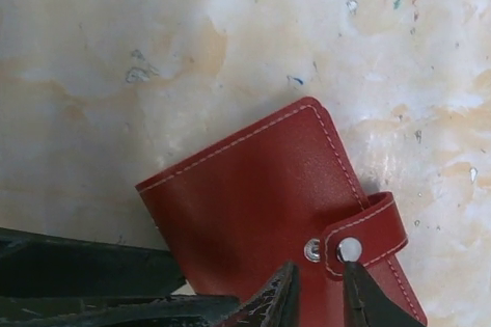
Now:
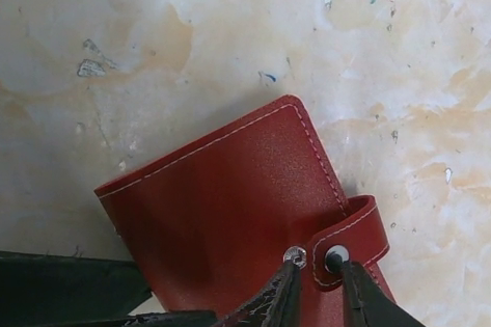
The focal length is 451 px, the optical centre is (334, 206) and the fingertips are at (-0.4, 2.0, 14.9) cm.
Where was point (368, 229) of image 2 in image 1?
[384, 223]
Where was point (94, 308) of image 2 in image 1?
[136, 290]
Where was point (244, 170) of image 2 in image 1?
[269, 166]
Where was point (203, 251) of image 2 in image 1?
[232, 241]
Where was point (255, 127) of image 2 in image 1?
[277, 127]
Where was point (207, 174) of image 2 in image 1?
[231, 171]
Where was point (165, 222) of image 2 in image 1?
[197, 213]
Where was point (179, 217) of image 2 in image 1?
[209, 209]
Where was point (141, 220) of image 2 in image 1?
[174, 213]
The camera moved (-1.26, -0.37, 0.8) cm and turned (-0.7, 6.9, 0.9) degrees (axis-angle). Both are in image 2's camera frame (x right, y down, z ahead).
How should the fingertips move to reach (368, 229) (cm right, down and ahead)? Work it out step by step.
Same point in image 1: (384, 223)
Lens distortion: small
With the camera's turn undone = (384, 223) rotated by (0.7, -6.9, -0.9) degrees = (330, 217)
Parallax in x = 330 - 368 = -38 px
Pixels from centre = 330 - 334 = -4 px
Depth = (focal length * move right - pixels from centre * move ahead) / parallax = (451 * (-1.26) - (-4) * 0.8) / (-38) = (-568.26 - (-3.2)) / (-38) = -565.06 / (-38) = 14.9 cm
Right of the camera = (x - centre x) * depth / focal length = (368 - 334) * 14.9 / 451 = 1.1 cm
Down from the camera = (y - centre y) * depth / focal length = (229 - 206) * 14.9 / 451 = 0.8 cm
From the fingertips = (right, down, depth) - fingertips = (1.1, 0.8, 14.9) - (-0.4, 2.0, 14.9) = (1.5, -1.2, 0.0) cm
Between the fingers? maybe
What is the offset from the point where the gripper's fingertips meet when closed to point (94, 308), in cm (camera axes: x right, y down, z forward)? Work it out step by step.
Same point in image 1: (136, 290)
Lens distortion: small
With the camera's turn undone = (136, 290) rotated by (0.7, -6.9, -0.9) degrees = (69, 293)
Parallax in x = 69 - 94 = -25 px
Pixels from centre = 69 - 334 = -265 px
Depth = (focal length * move right - pixels from centre * move ahead) / parallax = (451 * (-1.26) - (-265) * 0.8) / (-25) = (-568.26 - (-212)) / (-25) = -356.26 / (-25) = 14.3 cm
Right of the camera = (x - centre x) * depth / focal length = (94 - 334) * 14.3 / 451 = -7.6 cm
Down from the camera = (y - centre y) * depth / focal length = (308 - 206) * 14.3 / 451 = 3.2 cm
From the fingertips = (right, down, depth) - fingertips = (-7.6, 3.2, 14.3) - (-0.4, 2.0, 14.9) = (-7.2, 1.2, -0.6) cm
Between the fingers? no
